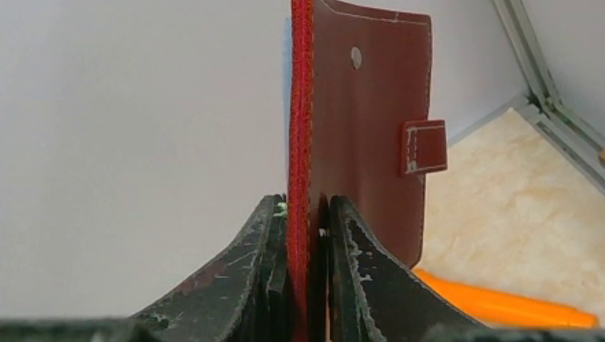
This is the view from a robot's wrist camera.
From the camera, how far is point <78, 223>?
88 cm or so.

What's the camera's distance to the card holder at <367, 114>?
The card holder at <367, 114> sits about 16 cm away.

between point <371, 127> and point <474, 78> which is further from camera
That's point <474, 78>.

